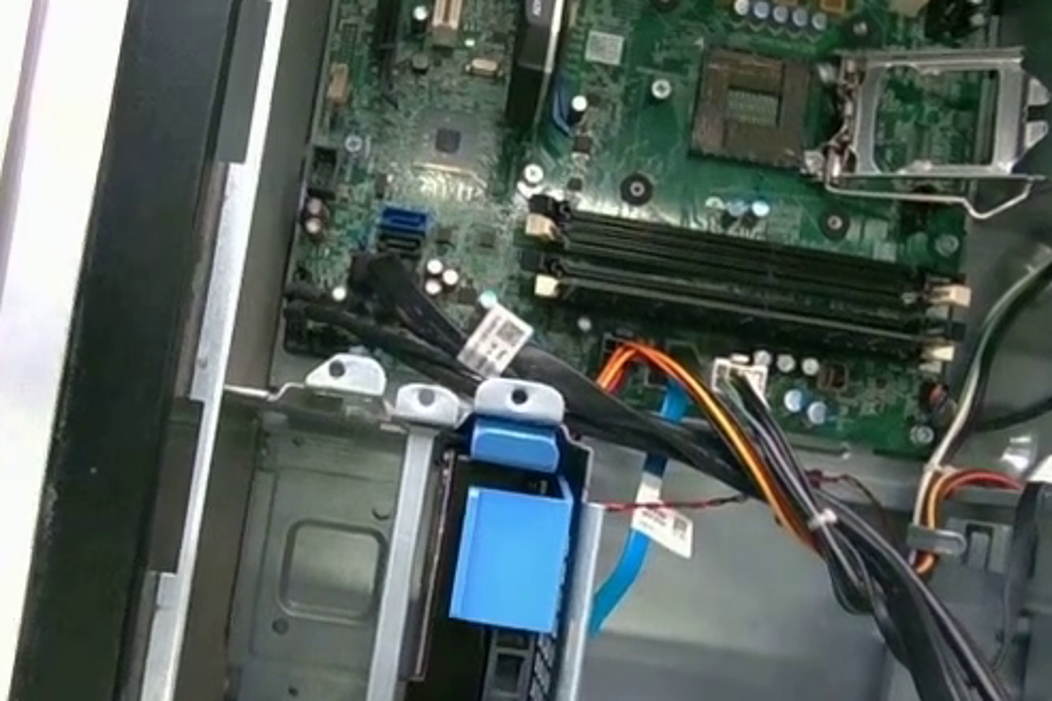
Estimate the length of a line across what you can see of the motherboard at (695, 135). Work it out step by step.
True span: about 23.7 cm
Edges: (325, 71), (972, 183)
Span in pixels = sqrt((972 - 325)^2 + (183 - 71)^2) = 657 px
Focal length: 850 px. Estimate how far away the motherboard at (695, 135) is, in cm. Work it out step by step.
Distance from the camera = focal length * true span / span in pixels = 850 * 23.7 / 657 = 30.7 cm
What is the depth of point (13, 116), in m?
0.326
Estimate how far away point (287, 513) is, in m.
0.319
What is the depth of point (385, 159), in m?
0.309
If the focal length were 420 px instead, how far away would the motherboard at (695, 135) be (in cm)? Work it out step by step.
Distance from the camera = focal length * true span / span in pixels = 420 * 23.7 / 657 = 15.2 cm
